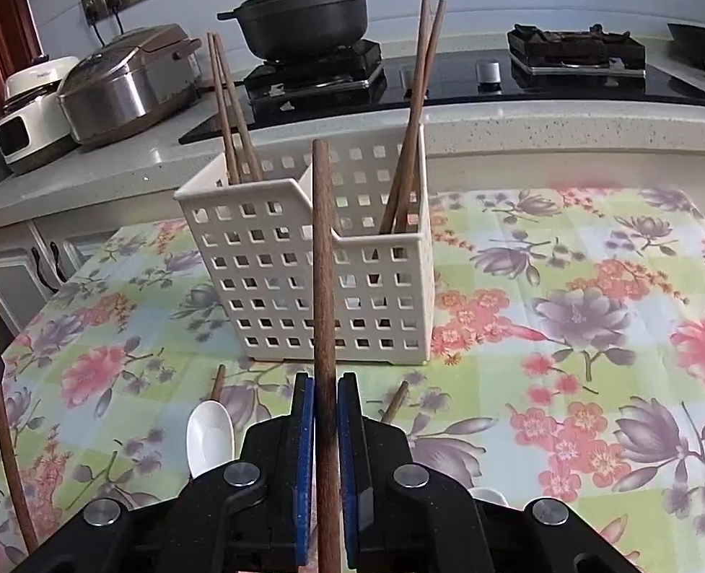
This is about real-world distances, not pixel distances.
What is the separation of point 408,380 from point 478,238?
0.637ft

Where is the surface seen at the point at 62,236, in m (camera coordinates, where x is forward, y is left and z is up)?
(0.696, 0.535, 0.092)

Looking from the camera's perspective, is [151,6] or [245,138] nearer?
[245,138]

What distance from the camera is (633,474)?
20.6cm

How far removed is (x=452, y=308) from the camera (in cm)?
35.5

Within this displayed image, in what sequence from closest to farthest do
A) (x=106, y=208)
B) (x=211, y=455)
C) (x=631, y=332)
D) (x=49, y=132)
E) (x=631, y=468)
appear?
1. (x=631, y=468)
2. (x=211, y=455)
3. (x=631, y=332)
4. (x=106, y=208)
5. (x=49, y=132)

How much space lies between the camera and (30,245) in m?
0.72

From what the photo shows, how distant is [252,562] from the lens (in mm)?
68

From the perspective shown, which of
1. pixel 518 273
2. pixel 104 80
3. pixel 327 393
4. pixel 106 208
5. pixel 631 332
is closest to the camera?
pixel 327 393

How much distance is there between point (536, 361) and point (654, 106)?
0.40 m

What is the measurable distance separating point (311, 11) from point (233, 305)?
0.53 meters

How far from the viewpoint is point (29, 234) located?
704 mm

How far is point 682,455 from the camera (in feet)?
0.66

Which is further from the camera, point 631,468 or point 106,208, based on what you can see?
point 106,208

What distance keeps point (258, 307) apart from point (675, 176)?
518mm

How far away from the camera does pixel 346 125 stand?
50.7 centimetres

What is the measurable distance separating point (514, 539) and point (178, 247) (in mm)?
541

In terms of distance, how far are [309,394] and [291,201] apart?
154 mm

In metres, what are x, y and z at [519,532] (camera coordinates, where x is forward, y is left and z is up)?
(0.071, -0.032, -0.046)

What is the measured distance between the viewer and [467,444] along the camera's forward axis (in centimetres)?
25.2

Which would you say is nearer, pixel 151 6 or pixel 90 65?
pixel 90 65

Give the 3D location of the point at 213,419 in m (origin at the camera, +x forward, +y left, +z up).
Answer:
(0.270, 0.089, -0.087)

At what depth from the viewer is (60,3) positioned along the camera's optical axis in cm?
92.8
